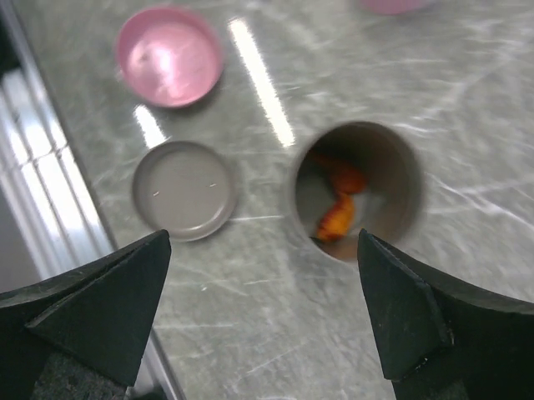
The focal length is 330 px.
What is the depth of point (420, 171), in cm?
24.2
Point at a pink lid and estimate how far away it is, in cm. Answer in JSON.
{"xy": [169, 53], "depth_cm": 37.6}
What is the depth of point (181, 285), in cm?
38.7
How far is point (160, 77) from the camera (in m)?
0.374
